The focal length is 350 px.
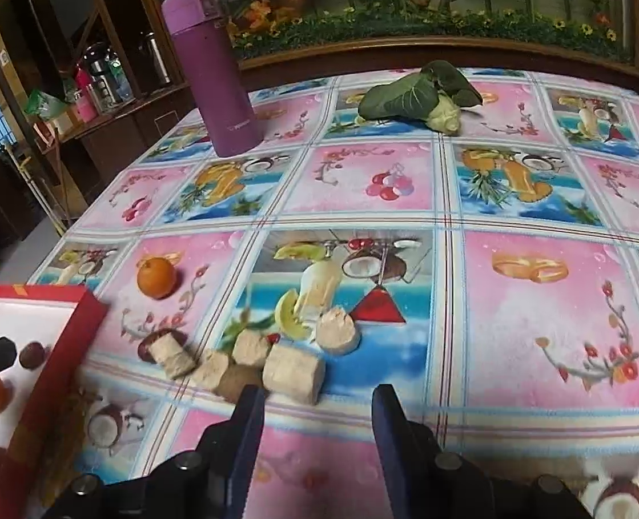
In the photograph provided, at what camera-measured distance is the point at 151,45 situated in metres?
1.247

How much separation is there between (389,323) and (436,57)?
1.133 metres

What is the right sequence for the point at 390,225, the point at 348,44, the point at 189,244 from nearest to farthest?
the point at 390,225, the point at 189,244, the point at 348,44

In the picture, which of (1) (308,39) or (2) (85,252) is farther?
(1) (308,39)

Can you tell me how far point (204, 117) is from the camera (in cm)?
39.7

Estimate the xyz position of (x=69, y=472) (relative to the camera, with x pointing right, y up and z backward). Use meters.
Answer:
(-0.161, -0.129, -0.151)

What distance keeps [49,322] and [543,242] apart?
16.44 inches

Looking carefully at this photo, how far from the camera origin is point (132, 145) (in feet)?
4.481

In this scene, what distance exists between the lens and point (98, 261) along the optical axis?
32.2 centimetres

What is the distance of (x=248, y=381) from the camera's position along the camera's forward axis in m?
0.164

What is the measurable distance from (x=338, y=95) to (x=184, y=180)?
241 mm

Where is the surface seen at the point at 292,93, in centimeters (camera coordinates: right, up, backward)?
(-4.1, 25.9, -50.2)

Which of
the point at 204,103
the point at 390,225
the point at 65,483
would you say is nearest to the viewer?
the point at 65,483

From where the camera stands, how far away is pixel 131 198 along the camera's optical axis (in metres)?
0.404

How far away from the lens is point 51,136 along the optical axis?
1462mm

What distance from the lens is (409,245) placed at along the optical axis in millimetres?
233

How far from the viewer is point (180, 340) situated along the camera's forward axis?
0.215 metres

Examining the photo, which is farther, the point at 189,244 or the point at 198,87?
the point at 198,87

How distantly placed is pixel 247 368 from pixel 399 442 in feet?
0.351

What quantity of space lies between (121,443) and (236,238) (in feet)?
0.582

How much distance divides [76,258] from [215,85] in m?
0.254

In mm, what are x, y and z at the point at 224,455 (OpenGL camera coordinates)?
(-24, -48, -75)

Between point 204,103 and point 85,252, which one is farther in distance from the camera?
point 204,103
